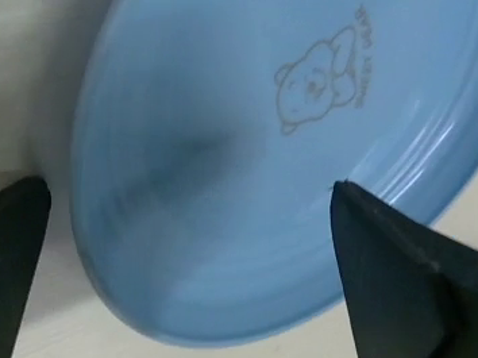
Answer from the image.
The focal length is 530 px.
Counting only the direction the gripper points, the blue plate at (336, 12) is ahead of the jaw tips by 2.4 in.
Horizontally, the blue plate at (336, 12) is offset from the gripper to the right.
